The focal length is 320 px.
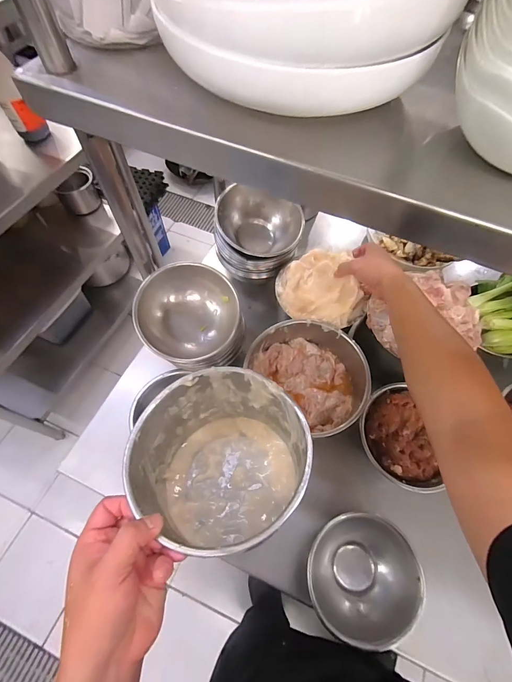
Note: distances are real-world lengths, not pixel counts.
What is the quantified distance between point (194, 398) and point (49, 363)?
1.19 metres

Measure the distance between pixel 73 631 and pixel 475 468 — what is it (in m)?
0.34

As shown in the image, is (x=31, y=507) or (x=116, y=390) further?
(x=31, y=507)

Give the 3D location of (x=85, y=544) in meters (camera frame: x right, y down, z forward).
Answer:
(-0.138, 0.165, 0.270)

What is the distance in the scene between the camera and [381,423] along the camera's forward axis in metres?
0.54

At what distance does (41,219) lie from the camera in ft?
4.08

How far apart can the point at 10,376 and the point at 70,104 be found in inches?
46.84

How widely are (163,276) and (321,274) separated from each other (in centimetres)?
27.1

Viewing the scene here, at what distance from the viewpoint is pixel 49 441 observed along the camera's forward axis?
4.431ft

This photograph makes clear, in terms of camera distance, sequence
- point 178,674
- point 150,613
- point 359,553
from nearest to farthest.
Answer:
point 150,613 → point 359,553 → point 178,674

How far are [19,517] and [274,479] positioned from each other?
1.36 m

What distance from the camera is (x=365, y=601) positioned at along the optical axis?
1.477 ft

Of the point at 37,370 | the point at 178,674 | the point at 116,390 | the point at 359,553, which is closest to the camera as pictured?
the point at 359,553

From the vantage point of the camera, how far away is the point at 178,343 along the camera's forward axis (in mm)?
528

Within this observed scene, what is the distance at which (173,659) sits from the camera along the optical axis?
1025 millimetres

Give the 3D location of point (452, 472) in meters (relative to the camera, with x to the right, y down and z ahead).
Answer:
(0.188, 0.125, 0.303)

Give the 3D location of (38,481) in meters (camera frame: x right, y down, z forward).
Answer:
(-0.858, 0.552, 1.321)

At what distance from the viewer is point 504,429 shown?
0.29m

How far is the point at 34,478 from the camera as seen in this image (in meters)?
1.32

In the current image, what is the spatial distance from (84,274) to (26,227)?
0.823ft

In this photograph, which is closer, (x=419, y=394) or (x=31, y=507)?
(x=419, y=394)

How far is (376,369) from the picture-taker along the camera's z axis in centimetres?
60.8

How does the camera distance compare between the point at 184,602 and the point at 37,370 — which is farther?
the point at 37,370
